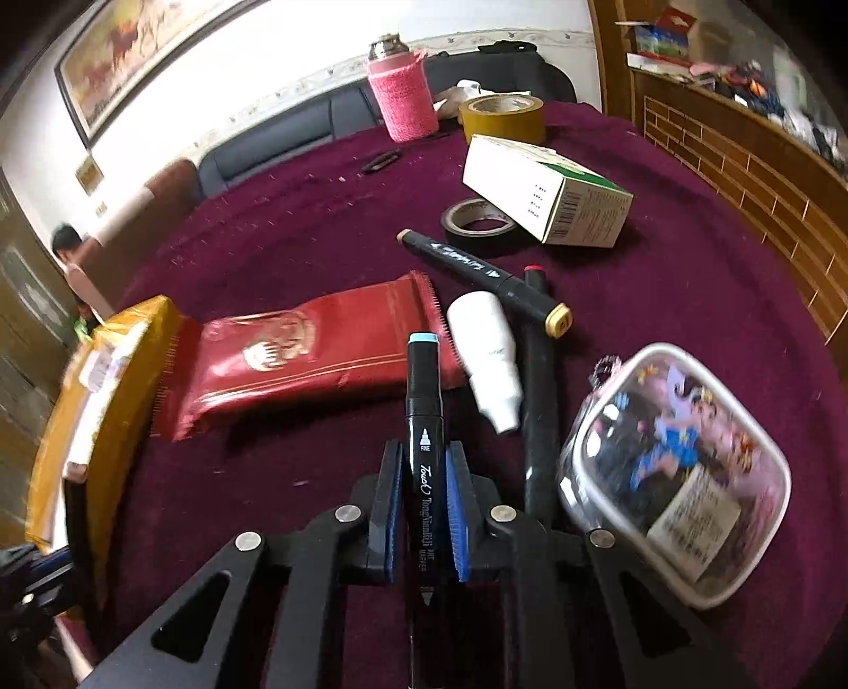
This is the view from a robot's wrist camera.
If two balls were rolled at equal speed straight from the camera, one to the tape roll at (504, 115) and one to the white bottle at (478, 324), which object would be hit first, the tape roll or the white bottle at (478, 324)?
Answer: the white bottle
Suppose the white bottle at (478, 324) and the tape roll traded spots. Would the white bottle at (478, 324) then be farther from the camera than the tape roll?
Answer: yes
Reading the picture as a north-up map, is the tape roll further south than the white bottle at (478, 324)?
Answer: no
